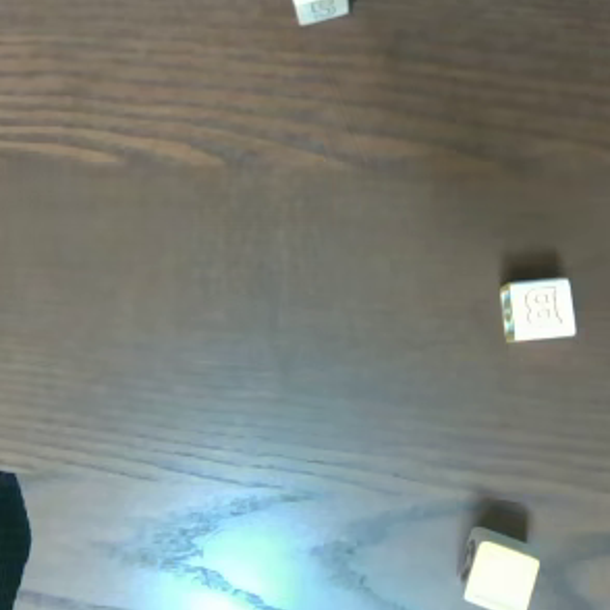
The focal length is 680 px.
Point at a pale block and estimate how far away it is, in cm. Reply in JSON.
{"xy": [501, 567], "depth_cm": 32.8}
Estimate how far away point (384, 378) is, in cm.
37.2
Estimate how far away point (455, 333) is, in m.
0.373
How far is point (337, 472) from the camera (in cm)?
36.8
